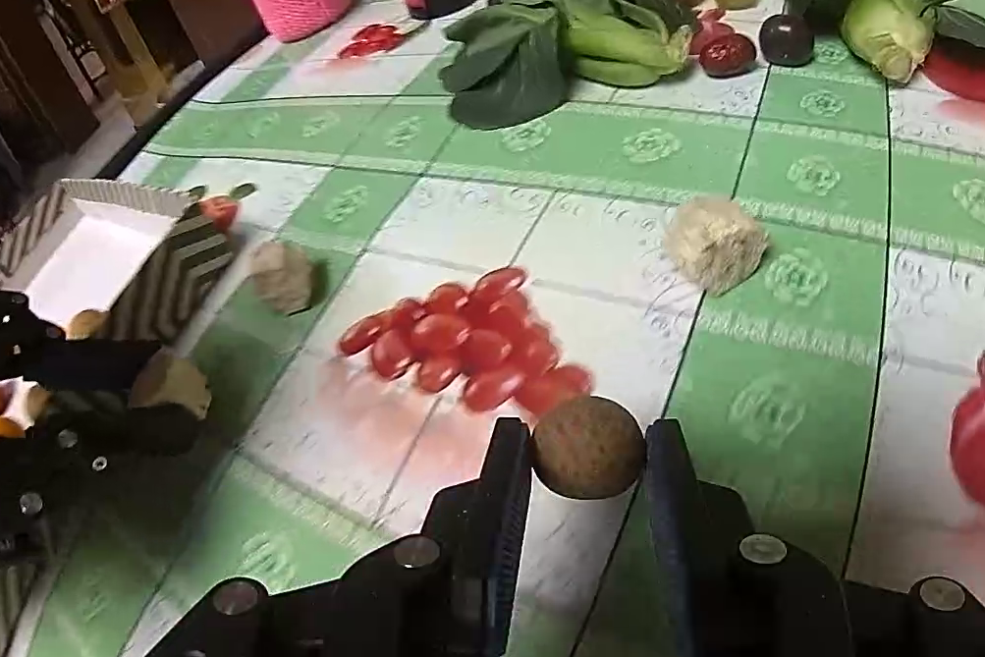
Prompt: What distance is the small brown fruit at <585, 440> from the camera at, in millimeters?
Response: 111 millimeters

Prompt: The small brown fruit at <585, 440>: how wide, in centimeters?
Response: 2.1 centimeters

